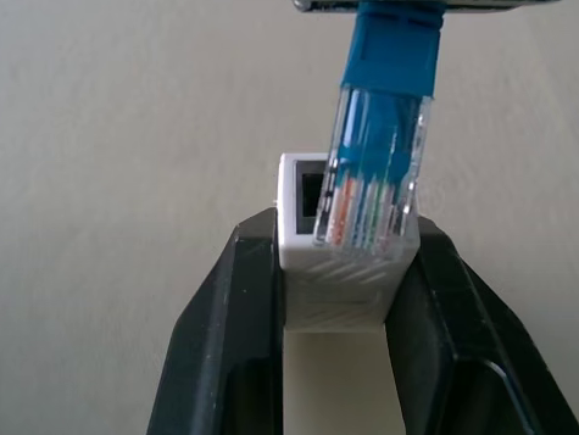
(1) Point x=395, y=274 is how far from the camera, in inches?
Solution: The camera is 2.9 inches from point x=395, y=274.
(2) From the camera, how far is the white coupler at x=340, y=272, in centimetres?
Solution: Its depth is about 7.2 centimetres.
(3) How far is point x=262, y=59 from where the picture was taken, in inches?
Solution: About 6.0 inches.
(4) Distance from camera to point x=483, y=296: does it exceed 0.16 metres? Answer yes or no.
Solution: No.
